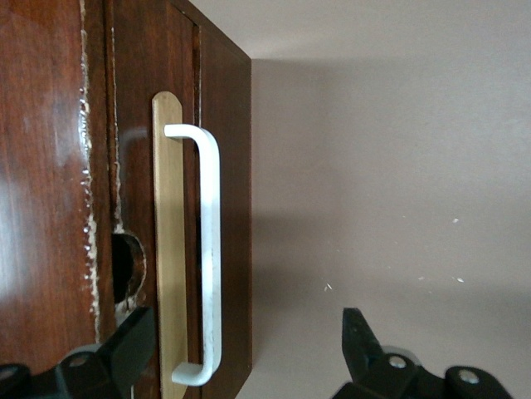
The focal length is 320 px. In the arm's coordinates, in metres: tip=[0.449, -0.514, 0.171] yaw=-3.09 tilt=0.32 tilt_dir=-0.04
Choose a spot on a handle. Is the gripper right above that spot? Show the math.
Handle: pixel (207, 258)
Where the gripper would land: (312, 252)
Offset right in the picture ≈ -0.035 m
Offset up in the picture ≈ 0.028 m
Picture right, in the arm's axes = (cos(yaw), sin(yaw)) = (cos(-3.09), sin(-3.09)) = (-0.999, -0.052)
Picture up, in the arm's axes = (-sin(yaw), cos(yaw)) = (0.052, -0.999)
Move = offset right × picture right + offset up × picture up = -0.035 × (-0.999, -0.052) + 0.028 × (0.052, -0.999) = (0.036, -0.026) m
Target = tip + move = (0.449, -0.514) + (0.036, -0.026) = (0.485, -0.540) m
Distance to move = √(0.036² + (-0.026)²) = 0.044 m
Lined up (within 0.02 m)? 0.044 ≥ 0.02, so no
